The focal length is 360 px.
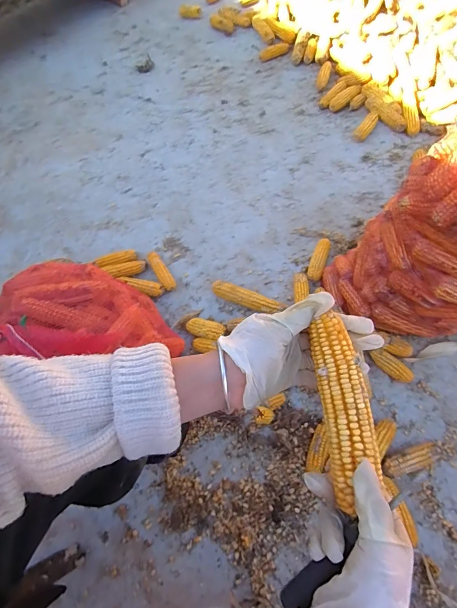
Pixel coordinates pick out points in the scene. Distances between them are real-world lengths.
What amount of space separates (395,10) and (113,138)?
1.422m

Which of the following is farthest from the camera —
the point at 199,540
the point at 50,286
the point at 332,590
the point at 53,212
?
the point at 53,212

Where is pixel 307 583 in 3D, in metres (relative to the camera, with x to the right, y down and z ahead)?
(0.064, 0.229, 0.291)

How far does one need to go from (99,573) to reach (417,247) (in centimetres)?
90.2

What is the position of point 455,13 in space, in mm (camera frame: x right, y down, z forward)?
(1022, -1310, 1601)

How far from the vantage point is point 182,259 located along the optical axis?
1.056 m

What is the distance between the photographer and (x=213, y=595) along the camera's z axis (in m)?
0.701

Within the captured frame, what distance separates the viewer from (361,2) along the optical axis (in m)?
1.599

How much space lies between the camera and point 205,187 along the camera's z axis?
1.208 m

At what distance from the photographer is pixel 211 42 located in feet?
5.427

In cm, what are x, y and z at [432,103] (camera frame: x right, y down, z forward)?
(78.7, -77.7, 137.3)

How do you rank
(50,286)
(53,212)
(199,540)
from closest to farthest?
(199,540) < (50,286) < (53,212)

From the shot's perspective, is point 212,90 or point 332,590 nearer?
point 332,590

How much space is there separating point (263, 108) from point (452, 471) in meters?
1.371

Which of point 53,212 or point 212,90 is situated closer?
point 53,212

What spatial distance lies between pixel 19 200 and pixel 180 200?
52.3 cm

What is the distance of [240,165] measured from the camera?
1258 millimetres

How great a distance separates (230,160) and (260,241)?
14.78 inches

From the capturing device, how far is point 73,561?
2.268 feet

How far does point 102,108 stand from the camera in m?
1.401

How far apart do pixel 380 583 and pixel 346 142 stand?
138.6cm

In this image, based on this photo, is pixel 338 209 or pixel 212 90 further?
pixel 212 90

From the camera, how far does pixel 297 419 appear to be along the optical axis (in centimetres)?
81.9
